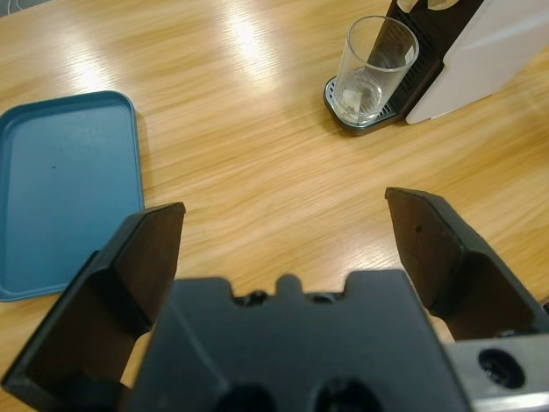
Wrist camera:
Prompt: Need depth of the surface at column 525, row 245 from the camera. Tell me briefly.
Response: Around 311 mm.

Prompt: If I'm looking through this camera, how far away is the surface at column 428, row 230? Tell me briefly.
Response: Maybe 90 mm.

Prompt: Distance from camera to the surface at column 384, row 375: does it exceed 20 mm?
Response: Yes

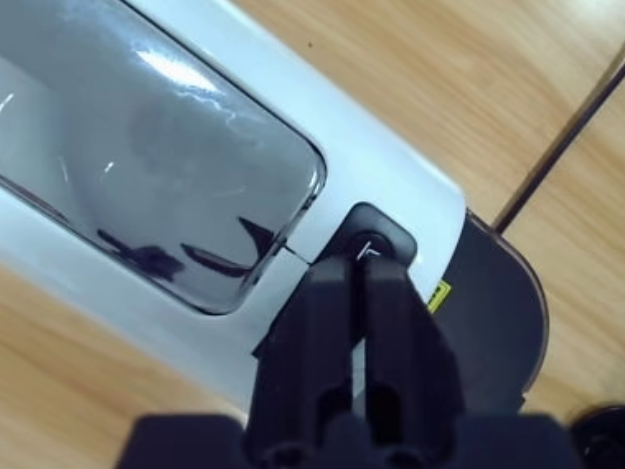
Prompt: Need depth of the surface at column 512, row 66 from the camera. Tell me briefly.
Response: Around 360 mm.

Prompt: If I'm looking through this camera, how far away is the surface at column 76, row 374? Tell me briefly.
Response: Maybe 324 mm.

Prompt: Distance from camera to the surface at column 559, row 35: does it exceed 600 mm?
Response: No

